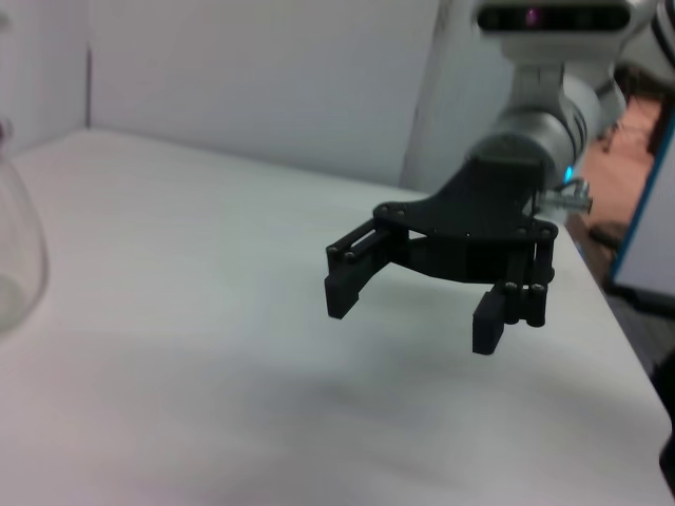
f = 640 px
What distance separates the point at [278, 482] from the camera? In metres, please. Depth: 0.308 metres.
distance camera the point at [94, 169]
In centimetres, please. Estimated at 66.6 centimetres.
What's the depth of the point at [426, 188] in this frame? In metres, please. Its depth is about 0.810 metres.
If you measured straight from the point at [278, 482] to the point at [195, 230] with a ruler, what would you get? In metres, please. I get 0.304 metres.
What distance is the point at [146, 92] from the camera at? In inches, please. I'd estimate 30.7 inches.
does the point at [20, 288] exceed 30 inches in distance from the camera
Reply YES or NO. NO
